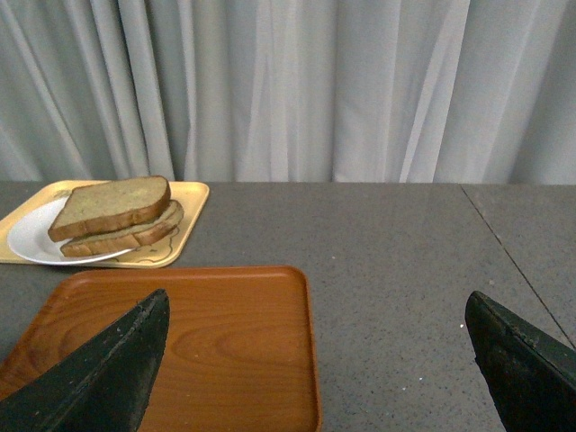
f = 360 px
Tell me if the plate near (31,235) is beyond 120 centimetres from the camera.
nope
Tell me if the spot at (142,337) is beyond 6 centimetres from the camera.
yep
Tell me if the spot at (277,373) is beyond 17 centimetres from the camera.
yep
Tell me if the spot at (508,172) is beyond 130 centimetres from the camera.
nope
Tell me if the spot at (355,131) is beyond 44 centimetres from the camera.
yep
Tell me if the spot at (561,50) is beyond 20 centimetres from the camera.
yep
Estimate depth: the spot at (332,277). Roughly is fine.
46 centimetres
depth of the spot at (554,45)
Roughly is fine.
55 centimetres
